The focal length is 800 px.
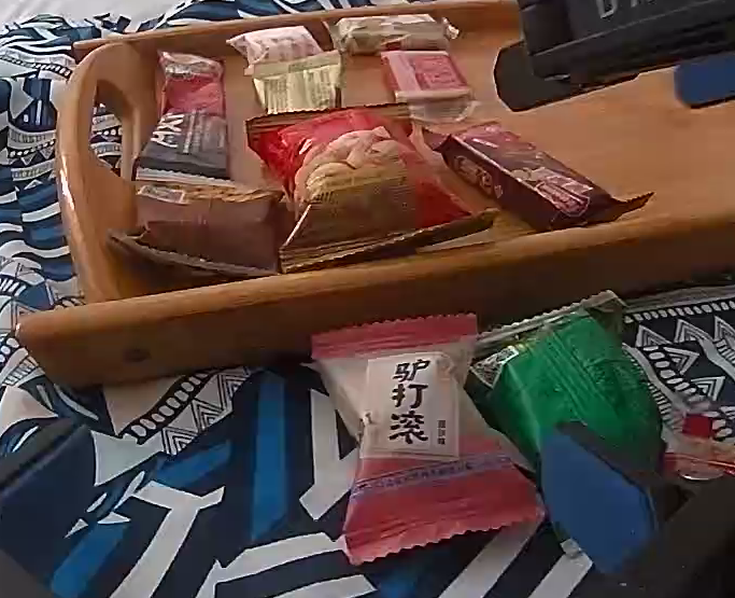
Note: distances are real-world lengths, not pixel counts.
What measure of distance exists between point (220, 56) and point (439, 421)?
294mm

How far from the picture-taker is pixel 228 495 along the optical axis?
7.69 inches

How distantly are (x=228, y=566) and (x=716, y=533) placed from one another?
0.412ft

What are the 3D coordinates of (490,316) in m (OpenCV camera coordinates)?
(0.037, 0.005, 0.242)

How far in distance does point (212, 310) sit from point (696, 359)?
0.145 meters

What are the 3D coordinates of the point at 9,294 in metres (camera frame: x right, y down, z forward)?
(-0.118, 0.000, 0.247)

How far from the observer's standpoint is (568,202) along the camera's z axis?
0.867 ft

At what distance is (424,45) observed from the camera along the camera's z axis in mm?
413

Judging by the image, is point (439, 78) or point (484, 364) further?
point (439, 78)

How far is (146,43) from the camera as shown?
406 millimetres

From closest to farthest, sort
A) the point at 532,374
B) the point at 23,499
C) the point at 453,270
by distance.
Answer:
the point at 23,499
the point at 532,374
the point at 453,270

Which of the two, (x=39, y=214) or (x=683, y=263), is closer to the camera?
(x=683, y=263)

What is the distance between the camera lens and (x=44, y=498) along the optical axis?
0.120 meters

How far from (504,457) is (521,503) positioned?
12mm

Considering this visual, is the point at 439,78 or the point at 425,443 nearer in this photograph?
the point at 425,443

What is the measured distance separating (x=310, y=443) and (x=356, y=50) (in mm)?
265

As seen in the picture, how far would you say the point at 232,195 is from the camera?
27.5 centimetres

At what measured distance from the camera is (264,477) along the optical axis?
0.200 meters

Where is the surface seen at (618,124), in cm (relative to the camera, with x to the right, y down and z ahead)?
(11.6, -7.8, 35.0)

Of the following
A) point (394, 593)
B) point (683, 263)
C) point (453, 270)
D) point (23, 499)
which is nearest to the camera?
point (23, 499)

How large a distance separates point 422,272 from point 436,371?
41mm

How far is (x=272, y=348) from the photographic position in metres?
0.229

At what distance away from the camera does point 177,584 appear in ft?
0.571
